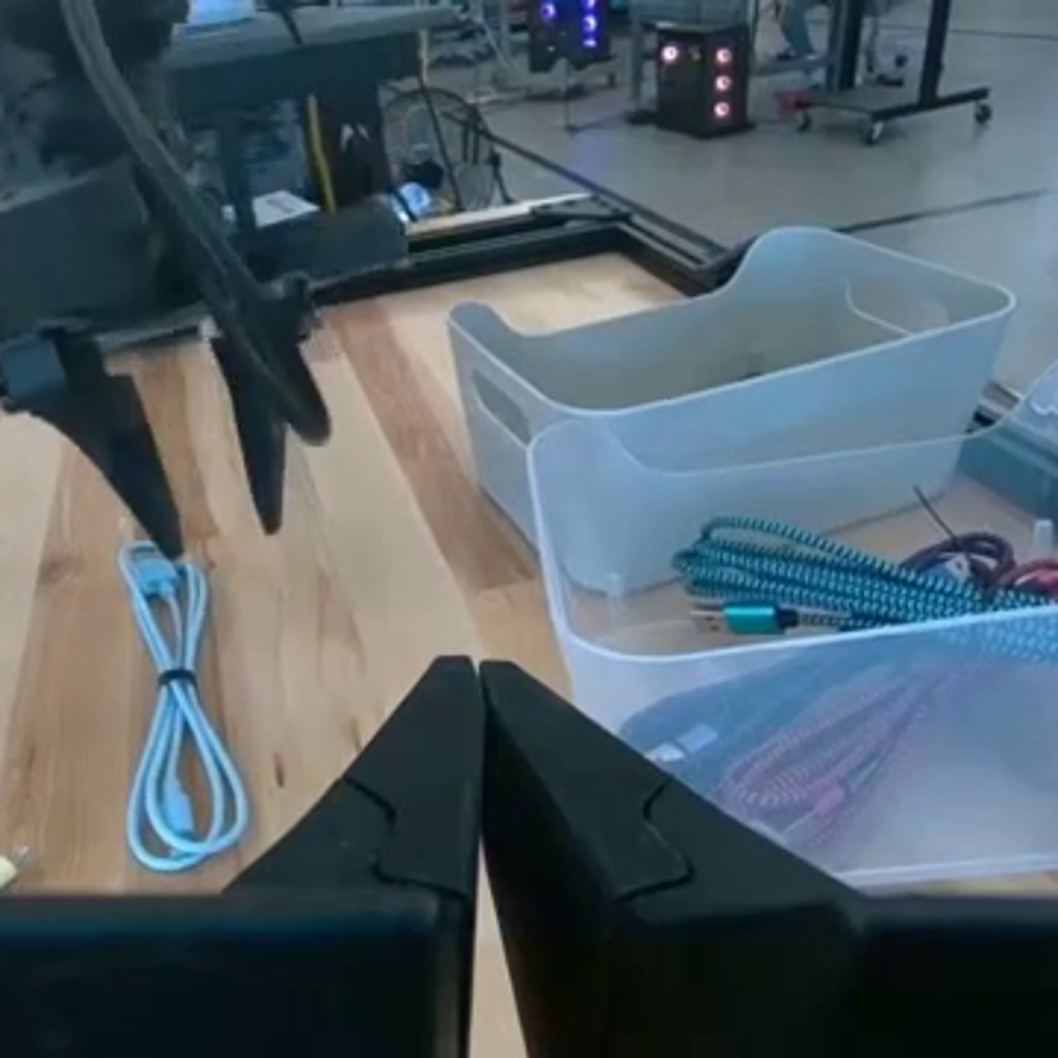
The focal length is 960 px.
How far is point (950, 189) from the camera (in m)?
3.264
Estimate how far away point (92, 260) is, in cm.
26.4
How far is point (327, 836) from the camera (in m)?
0.066
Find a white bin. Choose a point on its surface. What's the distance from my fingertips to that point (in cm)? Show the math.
Where the fingertips would meet: pixel (484, 696), depth ≈ 10.9 cm
White bin: pixel (650, 368), depth ≈ 46.3 cm
Ahead = object depth − fingertip depth = 46.3 − 10.9 = 35.4 cm
Right of the fingertips ≈ 11.5 cm
Down from the fingertips ≈ -9.8 cm
Total distance = √(ahead² + right² + down²) = √(35.4² + 11.5² + (-9.8)²) = 38.5 cm
